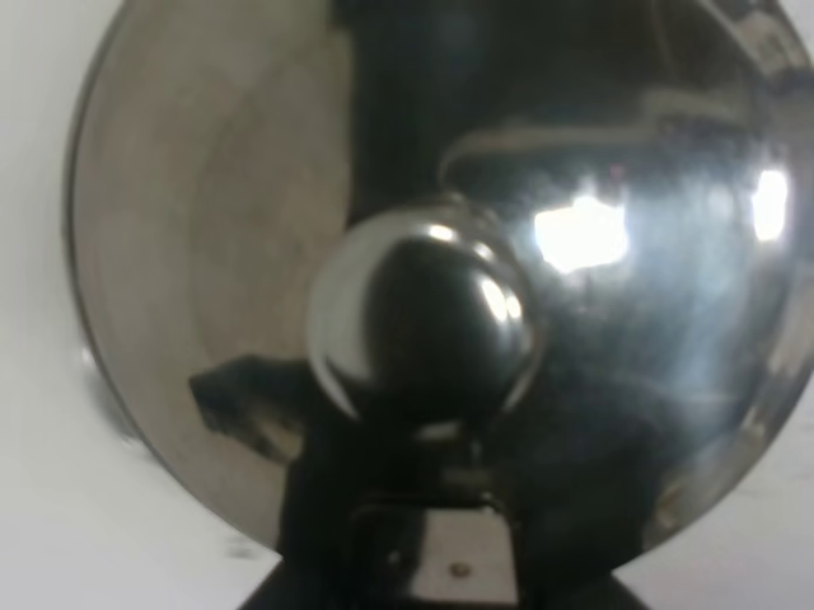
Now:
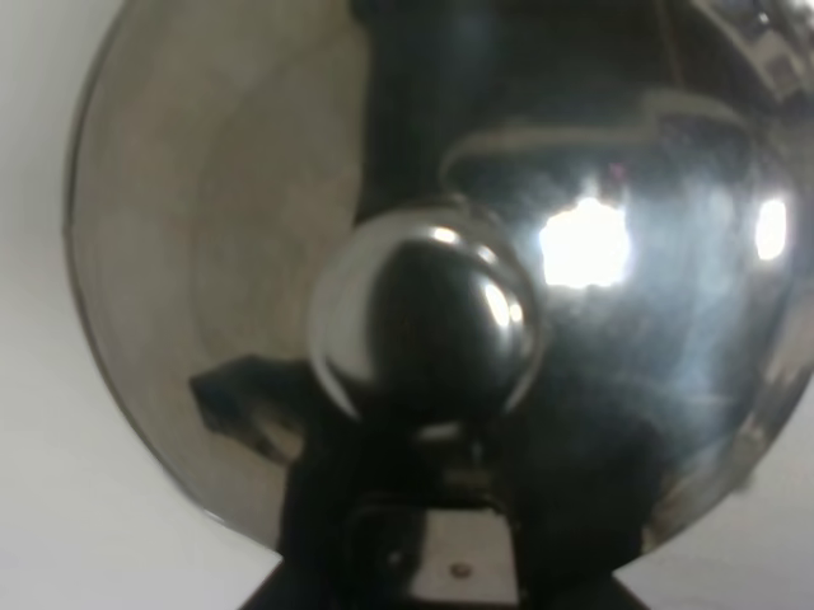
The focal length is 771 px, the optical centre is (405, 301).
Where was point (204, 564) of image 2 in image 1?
[114, 512]
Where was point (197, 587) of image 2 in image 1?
[107, 536]
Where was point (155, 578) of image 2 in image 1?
[67, 527]
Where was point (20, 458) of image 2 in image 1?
out of view
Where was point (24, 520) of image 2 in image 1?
out of view
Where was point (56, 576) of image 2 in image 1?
out of view
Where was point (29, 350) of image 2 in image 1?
out of view
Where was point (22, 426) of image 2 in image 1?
out of view
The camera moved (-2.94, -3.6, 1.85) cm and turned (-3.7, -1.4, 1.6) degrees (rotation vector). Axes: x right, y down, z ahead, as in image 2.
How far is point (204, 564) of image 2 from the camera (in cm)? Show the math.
Match in image 1: (114, 512)
Lens distortion: small
Corrected for the turn = (114, 512) rotated by (3.7, 1.4, -1.6) degrees = (145, 465)
Parallax in y = 465 - 564 = -99 px
Pixels from centre = 465 - 301 = 164 px
Depth = (focal length * move down - pixels from centre * move ahead) / parallax = (771 * (-3.6) - 164 * 1.85) / (-99) = (-2775.6 - 303.4) / (-99) = -3079 / (-99) = 31.1 cm
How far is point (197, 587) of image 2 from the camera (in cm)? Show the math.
Match in image 1: (107, 536)
Lens distortion: small
Corrected for the turn = (107, 536) rotated by (3.7, 1.4, -1.6) degrees = (139, 488)
Parallax in y = 488 - 587 = -99 px
Pixels from centre = 488 - 301 = 187 px
Depth = (focal length * move down - pixels from centre * move ahead) / parallax = (771 * (-3.6) - 187 * 1.85) / (-99) = (-2775.6 - 345.95) / (-99) = -3121.55 / (-99) = 31.5 cm
